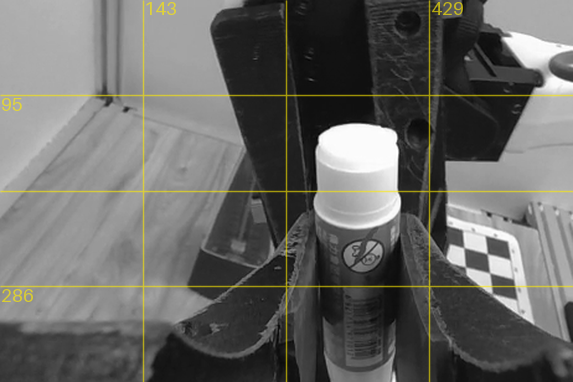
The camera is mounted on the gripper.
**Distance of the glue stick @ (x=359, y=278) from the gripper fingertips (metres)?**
0.032 m

